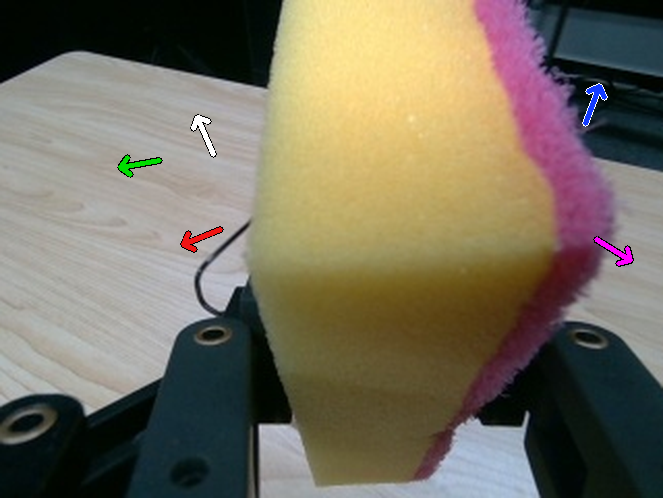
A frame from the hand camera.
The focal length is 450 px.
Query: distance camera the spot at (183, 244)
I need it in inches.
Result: 13.5
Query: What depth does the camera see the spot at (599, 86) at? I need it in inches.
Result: 68.8
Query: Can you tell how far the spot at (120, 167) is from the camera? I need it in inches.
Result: 16.5
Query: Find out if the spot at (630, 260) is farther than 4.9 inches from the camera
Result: Yes
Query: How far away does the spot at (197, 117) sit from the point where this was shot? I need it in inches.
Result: 18.7
